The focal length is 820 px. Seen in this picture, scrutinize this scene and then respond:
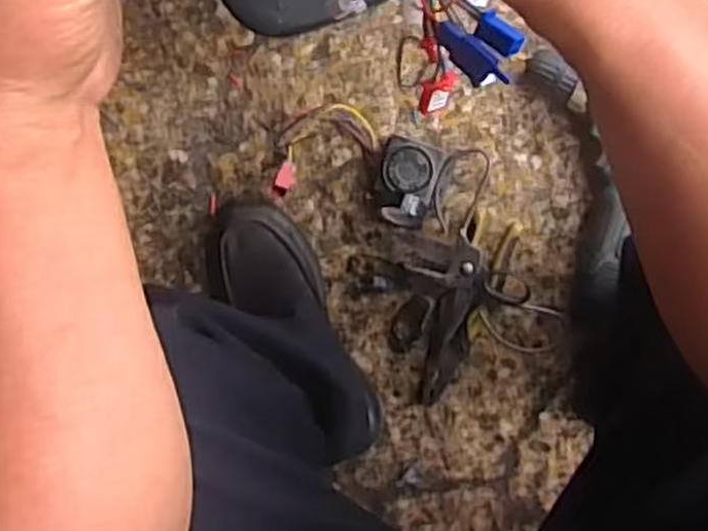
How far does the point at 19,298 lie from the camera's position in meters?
0.29

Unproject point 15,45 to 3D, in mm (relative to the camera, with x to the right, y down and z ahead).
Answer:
(-103, -67, 252)

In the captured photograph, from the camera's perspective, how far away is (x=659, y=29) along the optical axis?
250 millimetres

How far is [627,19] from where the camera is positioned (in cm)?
24.8

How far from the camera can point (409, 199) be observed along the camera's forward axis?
2.465 feet

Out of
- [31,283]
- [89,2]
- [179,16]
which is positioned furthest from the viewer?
[179,16]

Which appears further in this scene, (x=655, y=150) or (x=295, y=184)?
(x=295, y=184)

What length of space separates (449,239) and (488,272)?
0.05 meters

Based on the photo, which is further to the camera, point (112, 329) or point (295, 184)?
point (295, 184)

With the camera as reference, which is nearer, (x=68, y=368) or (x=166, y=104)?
(x=68, y=368)

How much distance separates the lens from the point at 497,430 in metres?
0.81

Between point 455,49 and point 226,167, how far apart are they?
49.7cm

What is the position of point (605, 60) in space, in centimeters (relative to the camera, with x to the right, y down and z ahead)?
(8.1, -6.6, 25.4)

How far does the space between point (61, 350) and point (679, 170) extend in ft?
0.73

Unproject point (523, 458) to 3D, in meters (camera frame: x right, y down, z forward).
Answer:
(0.165, 0.185, 0.806)

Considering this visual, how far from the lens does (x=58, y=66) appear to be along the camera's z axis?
0.864 ft

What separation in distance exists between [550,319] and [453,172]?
0.17 m

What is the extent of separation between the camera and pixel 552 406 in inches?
31.21

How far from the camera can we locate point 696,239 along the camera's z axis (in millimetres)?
275

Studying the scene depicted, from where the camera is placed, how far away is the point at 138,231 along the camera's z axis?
32.30 inches

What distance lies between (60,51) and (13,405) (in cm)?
12.2

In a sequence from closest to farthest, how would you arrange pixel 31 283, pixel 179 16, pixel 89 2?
1. pixel 89 2
2. pixel 31 283
3. pixel 179 16
